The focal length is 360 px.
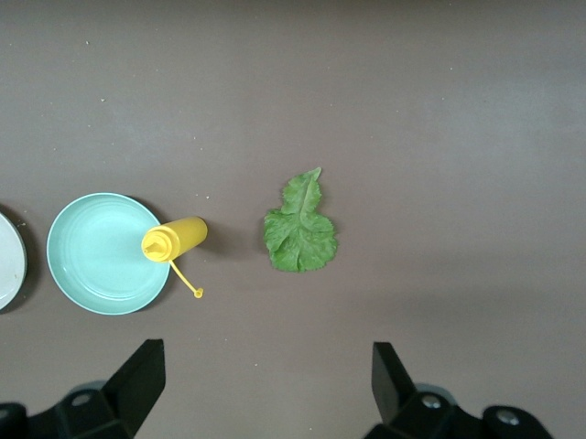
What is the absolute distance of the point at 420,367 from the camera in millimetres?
597

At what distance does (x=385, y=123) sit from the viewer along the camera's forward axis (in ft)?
1.807

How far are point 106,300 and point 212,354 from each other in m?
0.197

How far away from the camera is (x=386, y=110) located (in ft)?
1.799

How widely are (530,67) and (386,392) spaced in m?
0.604

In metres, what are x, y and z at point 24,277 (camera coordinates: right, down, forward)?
(-0.443, 0.093, 0.574)

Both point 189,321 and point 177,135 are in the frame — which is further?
point 189,321

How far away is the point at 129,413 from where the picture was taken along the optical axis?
11.8 centimetres

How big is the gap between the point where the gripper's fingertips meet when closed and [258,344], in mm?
462

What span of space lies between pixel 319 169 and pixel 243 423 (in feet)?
1.508

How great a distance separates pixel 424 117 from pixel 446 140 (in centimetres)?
5.0

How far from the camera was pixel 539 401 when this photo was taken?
0.599 metres

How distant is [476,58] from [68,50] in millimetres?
631

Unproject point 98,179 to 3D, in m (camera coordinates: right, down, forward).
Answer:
(-0.319, -0.067, 0.570)

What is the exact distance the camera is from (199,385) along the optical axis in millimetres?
609

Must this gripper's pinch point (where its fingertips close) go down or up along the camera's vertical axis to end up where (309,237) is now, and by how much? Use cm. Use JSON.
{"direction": "up", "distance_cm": 3.4}

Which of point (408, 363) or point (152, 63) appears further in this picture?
point (408, 363)

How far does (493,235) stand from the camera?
568 millimetres

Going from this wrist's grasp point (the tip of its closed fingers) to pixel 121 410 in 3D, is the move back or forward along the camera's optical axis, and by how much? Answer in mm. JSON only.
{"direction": "back", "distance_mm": 50}

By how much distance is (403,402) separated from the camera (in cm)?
11.0

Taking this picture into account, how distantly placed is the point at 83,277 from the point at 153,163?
224 millimetres

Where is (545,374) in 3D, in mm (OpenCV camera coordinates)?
(422, 260, 593)

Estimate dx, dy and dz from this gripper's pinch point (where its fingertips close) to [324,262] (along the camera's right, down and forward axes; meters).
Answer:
(0.058, 0.007, 0.411)

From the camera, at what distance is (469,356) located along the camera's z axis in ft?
1.944

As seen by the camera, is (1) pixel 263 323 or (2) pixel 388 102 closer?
(2) pixel 388 102
